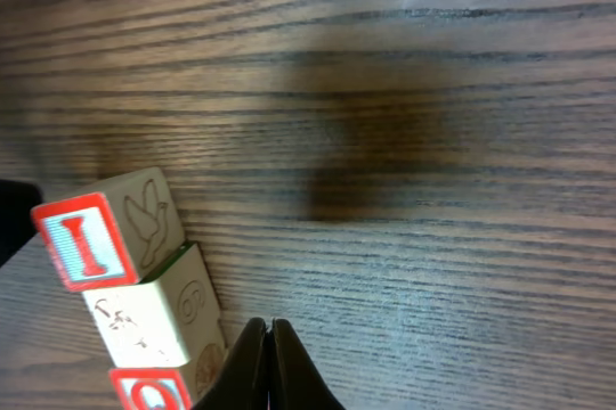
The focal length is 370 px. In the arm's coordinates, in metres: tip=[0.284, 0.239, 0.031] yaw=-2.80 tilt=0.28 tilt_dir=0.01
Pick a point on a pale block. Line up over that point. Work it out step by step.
Pale block: pixel (139, 319)
Going straight down, the gripper lands at: (295, 270)
Gap right in the picture ≈ -0.043 m
Gap up in the picture ≈ -0.008 m
Picture right, in the arm's axes = (cos(yaw), sin(yaw)) = (cos(-2.80), sin(-2.80)) = (-0.942, -0.335)
Picture up, in the arm's axes = (-sin(yaw), cos(yaw)) = (0.335, -0.942)
Move = gap right * picture right + gap up * picture up = -0.043 * (-0.942, -0.335) + (-0.008) * (0.335, -0.942) = (0.038, 0.022) m
Goal = tip + move = (0.284, 0.239) + (0.038, 0.022) = (0.322, 0.261) m
Length of the move = sqrt(0.038^2 + 0.022^2) = 0.044 m
Lined up already (within 0.02 m)? 0.044 >= 0.02, so no
